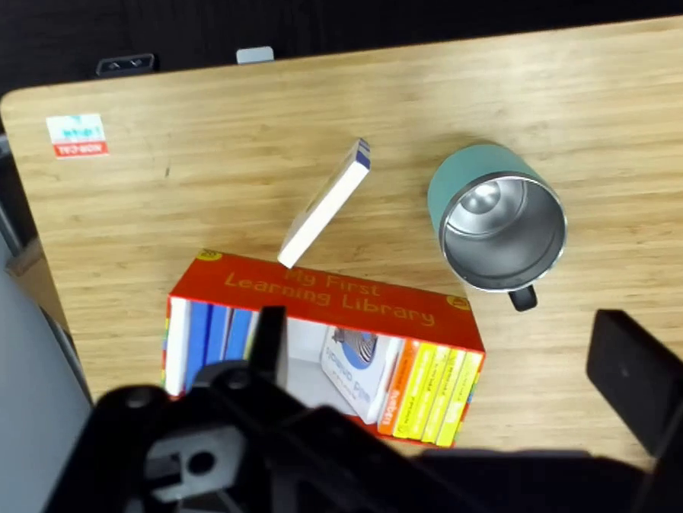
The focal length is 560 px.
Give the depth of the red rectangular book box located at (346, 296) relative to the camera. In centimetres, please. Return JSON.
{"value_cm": 50.5}
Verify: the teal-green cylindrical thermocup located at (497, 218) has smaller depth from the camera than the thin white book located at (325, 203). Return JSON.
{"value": false}
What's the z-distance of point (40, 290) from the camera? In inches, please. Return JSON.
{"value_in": 51.8}
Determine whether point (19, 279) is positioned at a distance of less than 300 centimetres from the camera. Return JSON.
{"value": true}
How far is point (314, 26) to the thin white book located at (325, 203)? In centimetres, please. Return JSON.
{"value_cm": 89.8}
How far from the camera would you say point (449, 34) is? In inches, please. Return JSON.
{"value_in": 46.8}
